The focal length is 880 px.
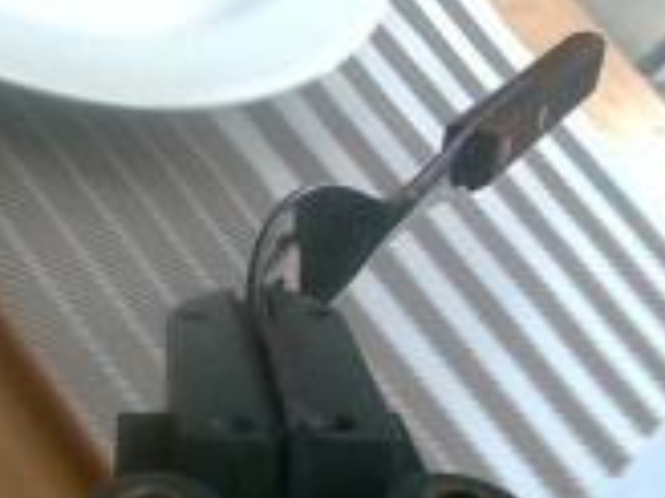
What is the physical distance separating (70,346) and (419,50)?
18.0cm

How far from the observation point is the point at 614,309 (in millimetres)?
310

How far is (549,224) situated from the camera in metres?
0.314

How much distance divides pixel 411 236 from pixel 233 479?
200mm

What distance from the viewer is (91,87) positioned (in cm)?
20.2

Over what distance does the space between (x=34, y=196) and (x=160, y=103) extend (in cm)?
3.9

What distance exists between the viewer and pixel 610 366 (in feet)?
0.967

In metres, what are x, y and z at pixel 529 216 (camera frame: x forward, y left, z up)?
(0.311, -0.063, 0.010)

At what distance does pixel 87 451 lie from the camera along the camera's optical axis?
0.177 metres

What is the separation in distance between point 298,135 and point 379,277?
0.164 feet

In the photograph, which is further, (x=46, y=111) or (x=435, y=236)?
(x=435, y=236)

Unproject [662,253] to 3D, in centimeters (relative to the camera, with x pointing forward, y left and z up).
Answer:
(34.1, -11.5, -0.2)

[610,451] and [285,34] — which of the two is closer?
[285,34]

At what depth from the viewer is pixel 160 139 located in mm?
242

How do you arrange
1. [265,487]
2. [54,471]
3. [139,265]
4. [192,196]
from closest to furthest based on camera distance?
[265,487], [54,471], [139,265], [192,196]

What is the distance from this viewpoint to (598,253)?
1.052ft

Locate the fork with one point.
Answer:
(504, 115)

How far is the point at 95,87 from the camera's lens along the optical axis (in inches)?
7.98
